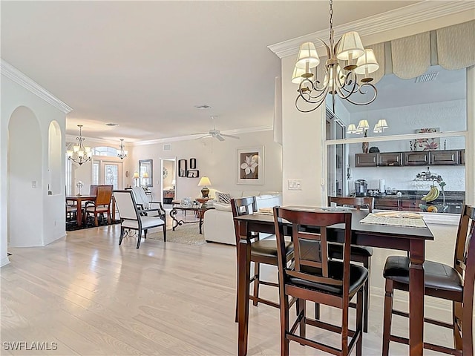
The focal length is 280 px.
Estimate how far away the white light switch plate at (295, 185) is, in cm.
322.5
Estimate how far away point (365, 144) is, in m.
3.012
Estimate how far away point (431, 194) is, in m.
2.705
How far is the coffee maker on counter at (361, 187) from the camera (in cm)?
309.2
